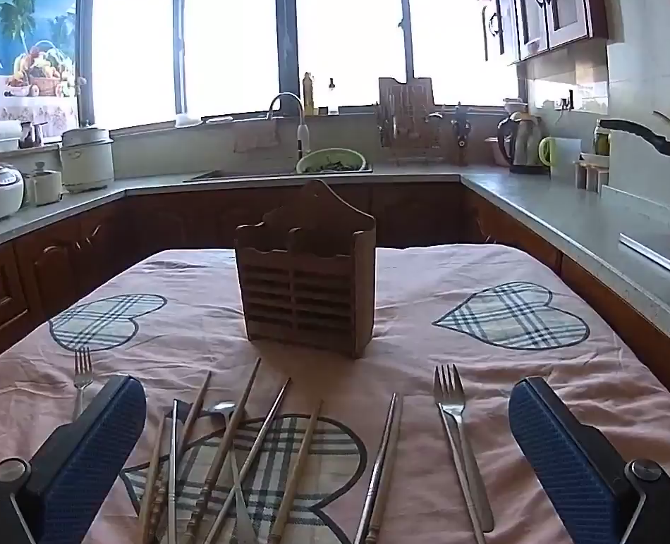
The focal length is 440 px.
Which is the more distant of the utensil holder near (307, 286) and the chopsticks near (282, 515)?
That's the utensil holder.
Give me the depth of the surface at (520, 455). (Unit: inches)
It's 11.7 in away.
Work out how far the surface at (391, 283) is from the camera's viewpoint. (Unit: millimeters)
Roughly 680 mm.
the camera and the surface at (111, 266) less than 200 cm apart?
Yes
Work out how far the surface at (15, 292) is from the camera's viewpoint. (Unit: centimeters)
That's 109.6 cm.
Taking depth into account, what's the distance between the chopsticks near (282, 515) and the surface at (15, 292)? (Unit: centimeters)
Estimated: 127.7 cm.
